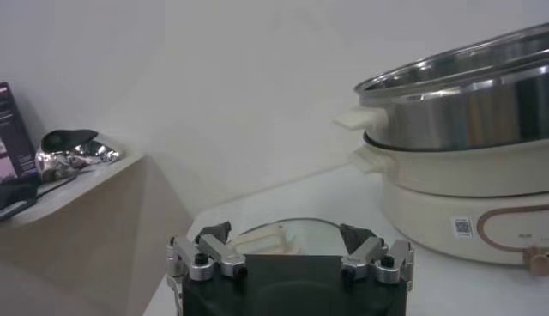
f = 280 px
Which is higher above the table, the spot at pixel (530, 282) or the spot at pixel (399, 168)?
The spot at pixel (399, 168) is higher.
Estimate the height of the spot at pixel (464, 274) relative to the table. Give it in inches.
Its height is 0.0 inches.
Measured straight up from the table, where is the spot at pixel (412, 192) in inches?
It's 3.8 inches up.
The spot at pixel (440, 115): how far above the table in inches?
Its height is 7.6 inches.
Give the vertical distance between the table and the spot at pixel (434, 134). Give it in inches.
Its height is 6.8 inches.
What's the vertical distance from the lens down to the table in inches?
The camera is at 11.1 inches.
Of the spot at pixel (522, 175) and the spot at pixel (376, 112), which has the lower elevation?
It's the spot at pixel (522, 175).
